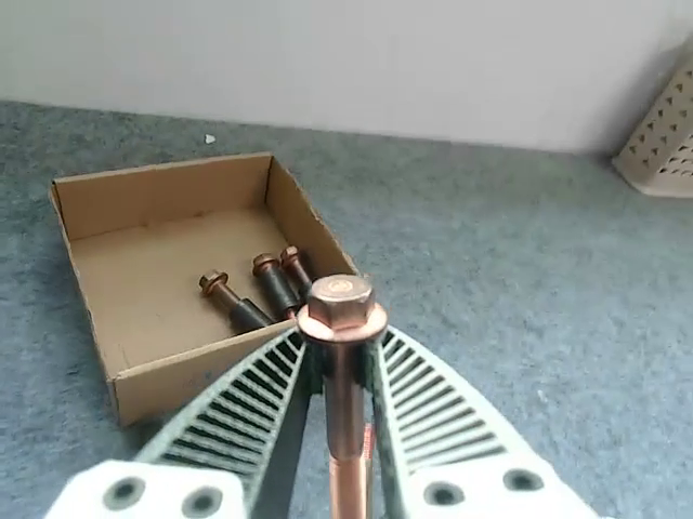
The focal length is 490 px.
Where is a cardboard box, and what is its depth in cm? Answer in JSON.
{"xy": [145, 229], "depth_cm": 35.0}
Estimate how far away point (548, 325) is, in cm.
39.8
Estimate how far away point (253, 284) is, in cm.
34.5
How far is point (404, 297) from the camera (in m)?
0.38
